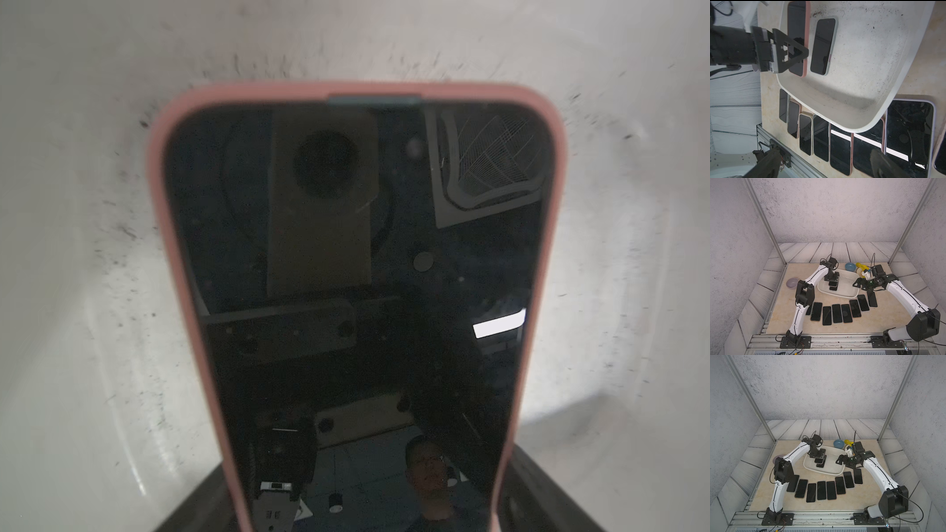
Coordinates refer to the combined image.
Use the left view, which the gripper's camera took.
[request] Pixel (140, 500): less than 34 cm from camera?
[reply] Yep
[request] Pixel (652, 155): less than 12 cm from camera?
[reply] Nope
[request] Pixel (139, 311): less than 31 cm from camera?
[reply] Yep
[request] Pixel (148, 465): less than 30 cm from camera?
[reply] Yep
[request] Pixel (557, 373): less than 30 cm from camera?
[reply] Yep
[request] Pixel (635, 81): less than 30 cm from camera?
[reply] Yep
